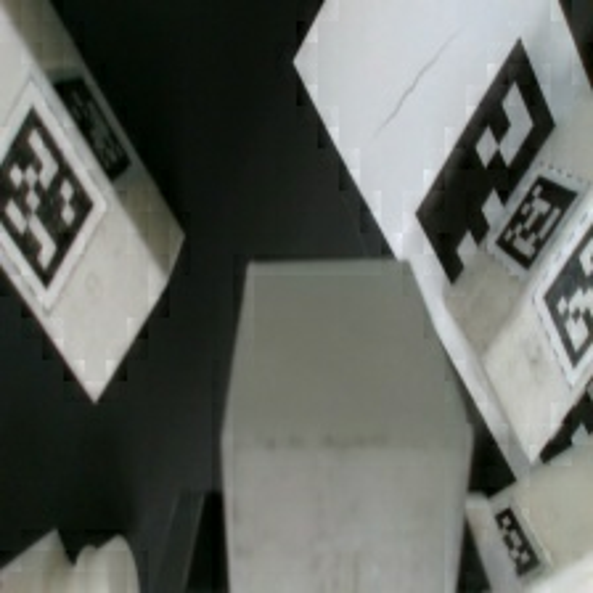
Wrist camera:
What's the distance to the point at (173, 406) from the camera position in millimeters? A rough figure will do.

Close to 157 millimetres.

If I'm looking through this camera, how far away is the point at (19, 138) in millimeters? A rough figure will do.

Approximately 106 millimetres.

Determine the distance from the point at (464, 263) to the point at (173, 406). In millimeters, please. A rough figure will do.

Looks like 114 millimetres.

